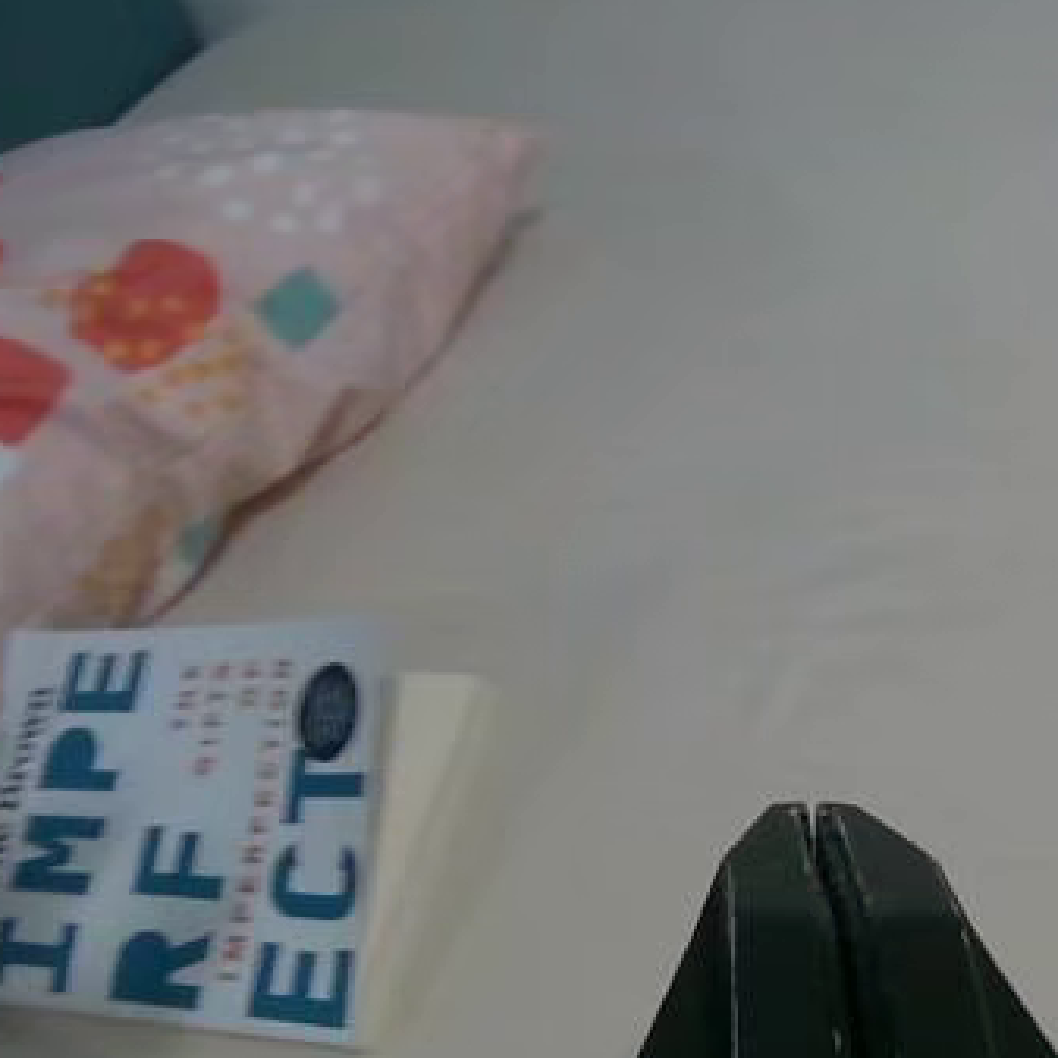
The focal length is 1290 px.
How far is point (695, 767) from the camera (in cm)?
43.4
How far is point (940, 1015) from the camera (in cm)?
7.7
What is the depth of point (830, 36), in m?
0.795
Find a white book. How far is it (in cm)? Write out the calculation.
Pixel: (208, 833)
Opposite edges: (174, 1021), (222, 625)
Apparent size = √((222 − 174)² + (1021 − 625)²) = 399 px
Physical size ≈ 14.1 cm
Depth = focal length × physical size / apparent size = 1290 × 14.1 / 399 = 45.6 cm
